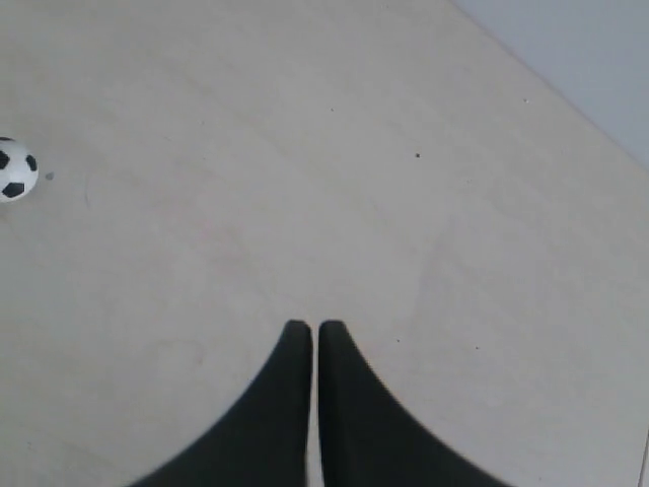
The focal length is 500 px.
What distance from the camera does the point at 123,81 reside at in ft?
1.084

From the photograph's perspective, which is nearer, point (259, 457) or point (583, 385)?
point (259, 457)

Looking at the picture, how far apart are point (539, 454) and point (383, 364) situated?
0.144 meters

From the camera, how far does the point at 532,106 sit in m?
0.481

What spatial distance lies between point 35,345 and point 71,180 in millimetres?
96

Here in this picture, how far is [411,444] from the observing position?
69mm

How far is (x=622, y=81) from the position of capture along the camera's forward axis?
0.459 meters

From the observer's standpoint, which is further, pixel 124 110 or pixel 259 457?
pixel 124 110

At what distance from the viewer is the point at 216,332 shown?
30.9cm

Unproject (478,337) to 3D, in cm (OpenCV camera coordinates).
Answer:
(11.9, 8.8, 38.4)

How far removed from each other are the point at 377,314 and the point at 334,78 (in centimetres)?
18.7

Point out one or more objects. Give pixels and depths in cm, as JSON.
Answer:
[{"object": "soccer ball", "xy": [15, 169], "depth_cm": 26.2}]

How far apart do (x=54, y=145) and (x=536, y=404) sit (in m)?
0.385

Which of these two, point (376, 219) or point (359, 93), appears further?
point (359, 93)

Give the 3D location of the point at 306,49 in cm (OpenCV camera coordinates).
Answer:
(-1.3, -13.6, 39.5)

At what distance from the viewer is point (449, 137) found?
42.9 centimetres

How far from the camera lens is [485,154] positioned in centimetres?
43.9

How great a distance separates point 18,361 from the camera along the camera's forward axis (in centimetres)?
26.7
